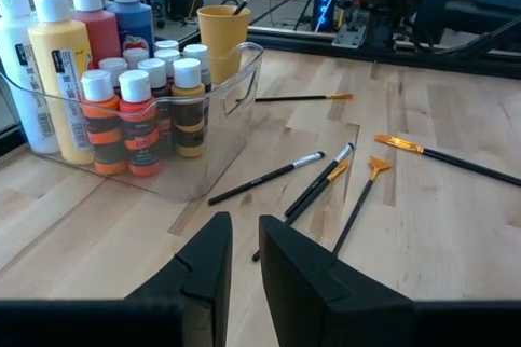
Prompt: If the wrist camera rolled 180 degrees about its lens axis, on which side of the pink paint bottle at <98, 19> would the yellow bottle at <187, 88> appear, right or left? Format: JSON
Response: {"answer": "left"}

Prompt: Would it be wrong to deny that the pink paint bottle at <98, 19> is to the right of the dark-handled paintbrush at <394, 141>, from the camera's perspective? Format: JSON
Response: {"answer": "no"}

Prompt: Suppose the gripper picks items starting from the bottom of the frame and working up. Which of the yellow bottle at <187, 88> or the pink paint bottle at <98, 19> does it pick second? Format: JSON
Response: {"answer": "the pink paint bottle"}

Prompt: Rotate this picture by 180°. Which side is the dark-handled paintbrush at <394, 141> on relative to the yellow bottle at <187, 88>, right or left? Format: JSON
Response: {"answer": "left"}

